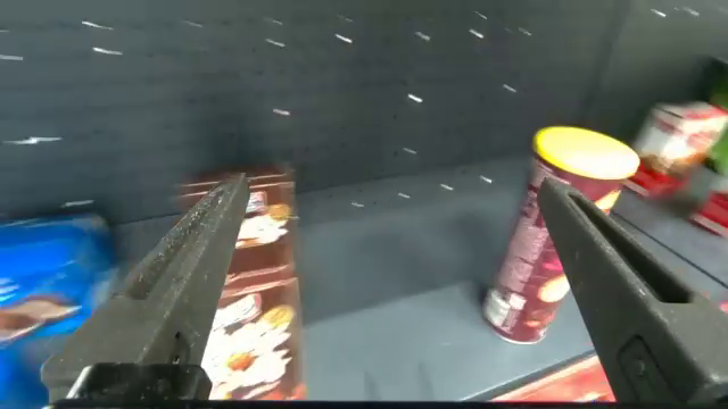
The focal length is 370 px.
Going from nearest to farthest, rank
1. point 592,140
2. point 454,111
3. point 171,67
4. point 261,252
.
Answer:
point 261,252, point 592,140, point 171,67, point 454,111

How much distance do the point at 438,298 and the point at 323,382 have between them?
0.160 meters

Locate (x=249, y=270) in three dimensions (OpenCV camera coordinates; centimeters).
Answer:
(-7.4, 4.1, 24.1)

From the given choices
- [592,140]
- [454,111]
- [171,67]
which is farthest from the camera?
[454,111]

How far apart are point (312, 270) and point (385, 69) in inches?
10.07

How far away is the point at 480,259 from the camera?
476 mm

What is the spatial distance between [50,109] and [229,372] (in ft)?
0.936

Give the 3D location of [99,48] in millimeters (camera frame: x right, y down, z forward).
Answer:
(-231, -140, 322)

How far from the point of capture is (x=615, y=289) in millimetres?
87

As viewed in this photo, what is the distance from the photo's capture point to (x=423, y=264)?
1.524 ft

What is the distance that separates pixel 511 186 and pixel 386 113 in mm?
271

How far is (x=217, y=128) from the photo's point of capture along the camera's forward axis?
40.2cm

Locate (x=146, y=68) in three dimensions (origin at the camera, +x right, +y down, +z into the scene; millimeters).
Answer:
(-203, -130, 344)

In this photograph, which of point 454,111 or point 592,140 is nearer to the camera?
point 592,140

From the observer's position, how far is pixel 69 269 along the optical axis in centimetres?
33.4

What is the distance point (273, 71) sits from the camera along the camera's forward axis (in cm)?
39.3

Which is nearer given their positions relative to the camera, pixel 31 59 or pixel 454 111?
pixel 31 59

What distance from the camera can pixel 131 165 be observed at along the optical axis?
1.268 ft

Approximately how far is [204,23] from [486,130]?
0.393 metres

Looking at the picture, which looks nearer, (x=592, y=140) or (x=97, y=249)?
(x=592, y=140)

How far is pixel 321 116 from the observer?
443 millimetres

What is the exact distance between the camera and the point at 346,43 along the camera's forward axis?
407mm

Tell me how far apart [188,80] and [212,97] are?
27 mm
